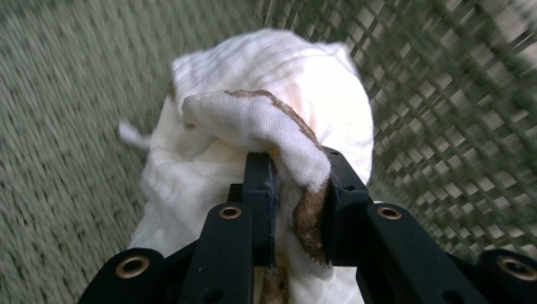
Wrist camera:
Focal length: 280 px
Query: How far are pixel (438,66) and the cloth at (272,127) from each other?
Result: Roughly 0.095 m in a straight line.
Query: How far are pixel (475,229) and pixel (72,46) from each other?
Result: Roughly 0.283 m in a straight line.
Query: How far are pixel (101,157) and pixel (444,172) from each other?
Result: Roughly 0.204 m in a straight line.
